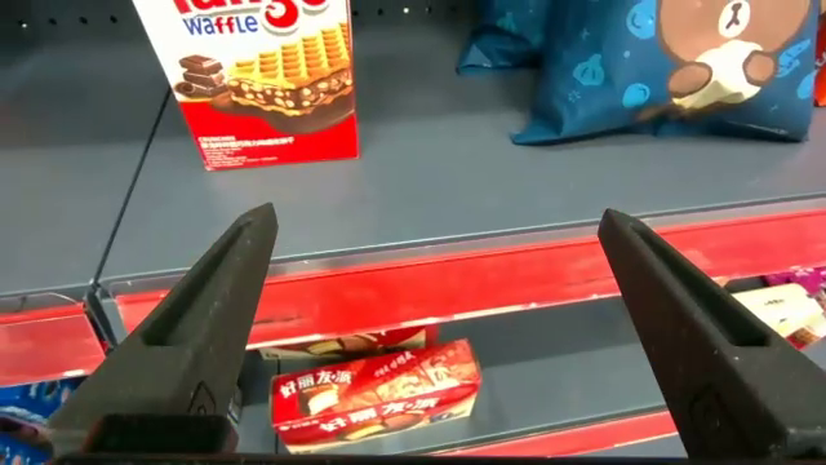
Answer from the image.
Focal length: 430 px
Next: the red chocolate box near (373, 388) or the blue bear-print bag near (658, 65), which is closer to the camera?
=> Pretty sure it's the blue bear-print bag.
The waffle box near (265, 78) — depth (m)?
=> Close to 0.234 m.
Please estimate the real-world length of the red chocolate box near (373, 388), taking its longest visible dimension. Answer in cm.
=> Somewhere around 23.7 cm.
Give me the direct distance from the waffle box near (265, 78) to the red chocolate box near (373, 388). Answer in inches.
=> Roughly 14.3 in.
